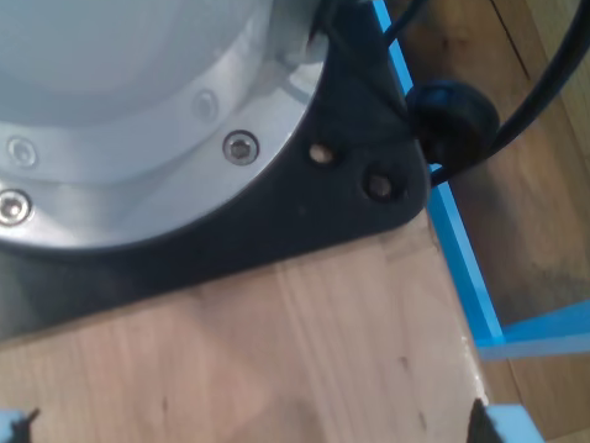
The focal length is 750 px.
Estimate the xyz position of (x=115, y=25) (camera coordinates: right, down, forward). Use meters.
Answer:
(-0.021, -0.023, 0.086)

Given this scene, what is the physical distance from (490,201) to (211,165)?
0.95 m

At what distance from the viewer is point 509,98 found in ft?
3.75

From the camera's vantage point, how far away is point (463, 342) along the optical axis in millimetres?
193

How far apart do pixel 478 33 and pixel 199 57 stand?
1115mm

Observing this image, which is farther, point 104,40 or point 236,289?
point 236,289

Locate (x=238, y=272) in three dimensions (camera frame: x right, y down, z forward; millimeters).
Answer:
(-14, 13, 186)

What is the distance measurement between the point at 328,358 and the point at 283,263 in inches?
1.03

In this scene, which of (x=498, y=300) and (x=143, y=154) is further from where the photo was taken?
(x=498, y=300)

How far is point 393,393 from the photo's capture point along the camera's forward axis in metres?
0.19

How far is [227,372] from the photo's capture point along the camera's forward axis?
184 mm

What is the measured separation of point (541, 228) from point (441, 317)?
0.92 metres

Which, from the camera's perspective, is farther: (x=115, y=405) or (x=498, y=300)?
(x=498, y=300)

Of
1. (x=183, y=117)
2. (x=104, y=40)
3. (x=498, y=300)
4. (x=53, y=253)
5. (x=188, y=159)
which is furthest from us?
(x=498, y=300)

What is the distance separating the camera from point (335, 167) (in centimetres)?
19.2

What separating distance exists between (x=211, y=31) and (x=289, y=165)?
0.08 metres

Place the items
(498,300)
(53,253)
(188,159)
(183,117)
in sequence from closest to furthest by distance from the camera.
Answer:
(183,117) → (188,159) → (53,253) → (498,300)

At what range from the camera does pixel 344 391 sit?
18.7cm

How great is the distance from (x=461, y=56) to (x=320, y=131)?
101.9 cm

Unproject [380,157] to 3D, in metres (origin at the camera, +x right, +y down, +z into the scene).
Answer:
(0.022, -0.017, 0.195)

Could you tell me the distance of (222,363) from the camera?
0.606 ft

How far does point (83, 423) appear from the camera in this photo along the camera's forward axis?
178 mm

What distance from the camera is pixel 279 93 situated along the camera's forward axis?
0.17 meters
